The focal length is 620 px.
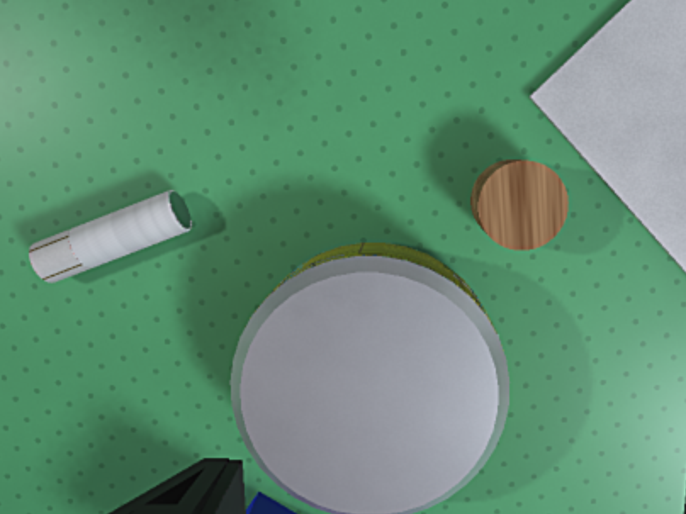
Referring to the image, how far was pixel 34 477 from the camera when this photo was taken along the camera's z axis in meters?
0.24

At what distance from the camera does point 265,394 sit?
0.615 ft

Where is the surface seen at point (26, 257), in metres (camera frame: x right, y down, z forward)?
(-0.108, 0.000, 0.224)

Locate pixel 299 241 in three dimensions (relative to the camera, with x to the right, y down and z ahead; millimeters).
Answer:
(-14, -5, 214)

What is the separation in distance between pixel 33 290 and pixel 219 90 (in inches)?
3.78

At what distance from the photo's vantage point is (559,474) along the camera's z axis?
22.0 cm

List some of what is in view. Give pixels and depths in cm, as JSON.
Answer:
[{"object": "cylinder", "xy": [520, 204], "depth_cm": 18.3}, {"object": "battery", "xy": [111, 236], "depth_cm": 20.5}, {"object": "can", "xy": [371, 382], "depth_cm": 18.4}]

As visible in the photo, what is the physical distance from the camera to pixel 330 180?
0.21 metres

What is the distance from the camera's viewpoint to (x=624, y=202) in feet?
0.65

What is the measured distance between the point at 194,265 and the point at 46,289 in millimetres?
53

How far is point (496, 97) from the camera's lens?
7.86 inches

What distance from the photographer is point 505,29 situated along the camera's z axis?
0.20 metres

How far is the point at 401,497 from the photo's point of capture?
189mm

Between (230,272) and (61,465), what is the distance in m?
0.10
